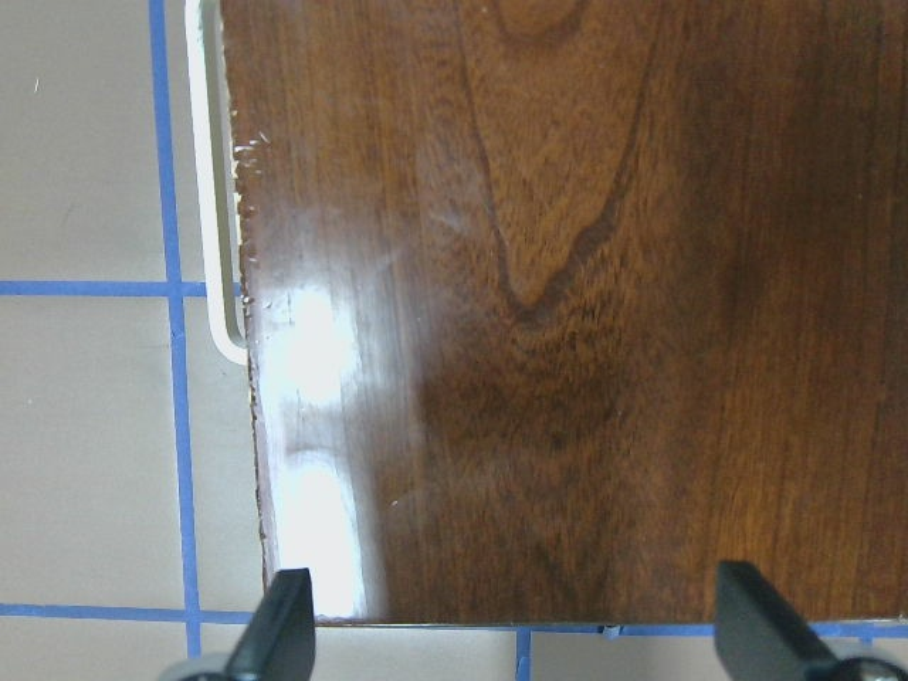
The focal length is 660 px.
In this camera frame, the fingers aim at the white handle at (216, 270) once they move up.
The lateral move that lines the hand up with the white handle at (216, 270) is 0.118 m to the left.
Measured along the approach axis, the fingertips are short of the white handle at (216, 270) by 0.133 m.
